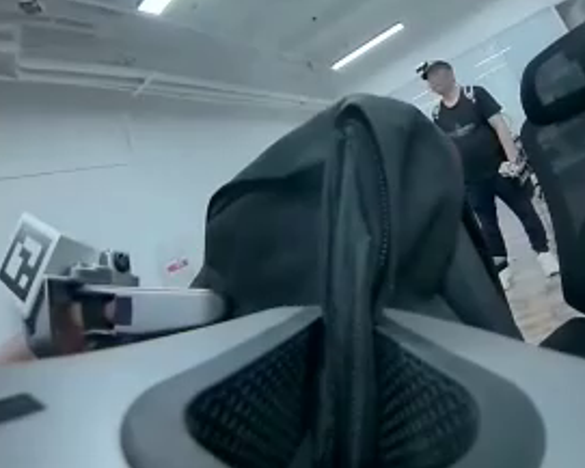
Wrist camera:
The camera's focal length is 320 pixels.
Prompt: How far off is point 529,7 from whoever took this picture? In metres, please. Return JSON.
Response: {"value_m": 3.415}

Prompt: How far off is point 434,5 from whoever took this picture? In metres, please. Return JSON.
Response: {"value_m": 3.997}

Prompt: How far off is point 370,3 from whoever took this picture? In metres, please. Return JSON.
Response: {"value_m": 4.130}

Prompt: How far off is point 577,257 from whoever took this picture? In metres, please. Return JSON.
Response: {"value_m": 0.654}

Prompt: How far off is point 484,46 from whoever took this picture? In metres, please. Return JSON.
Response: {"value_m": 3.989}

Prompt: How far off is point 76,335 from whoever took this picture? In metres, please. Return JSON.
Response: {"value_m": 0.211}

